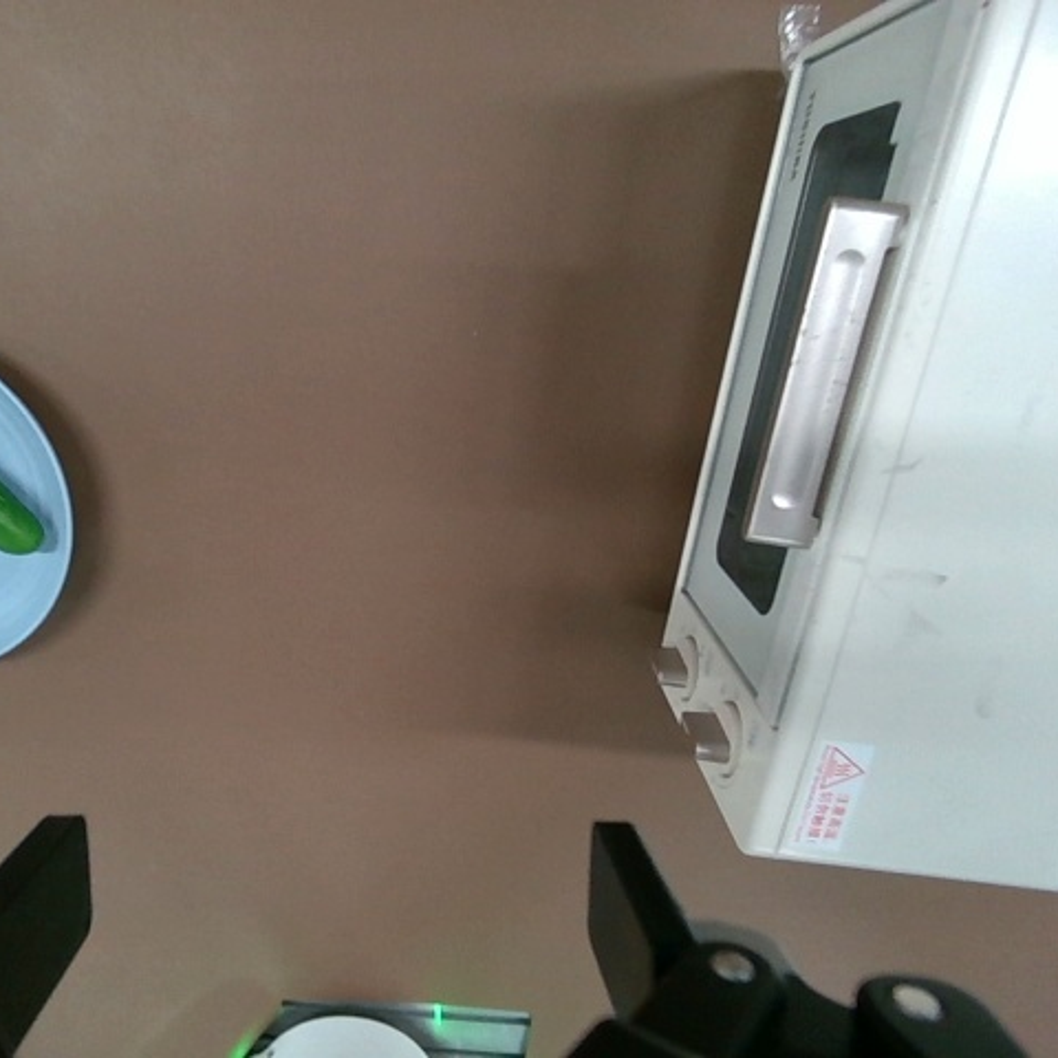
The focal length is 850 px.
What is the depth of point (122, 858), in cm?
63.3
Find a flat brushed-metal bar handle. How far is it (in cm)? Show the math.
Location: (821, 371)
Endpoints: (778, 547), (867, 203)
Apparent size = sqrt((867 - 778)^2 + (547 - 203)^2) = 355 px
True size: about 13.2 cm
Distance = focal length * true size / apparent size = 850 * 13.2 / 355 = 31.6 cm
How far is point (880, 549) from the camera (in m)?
0.325
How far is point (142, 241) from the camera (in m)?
0.492
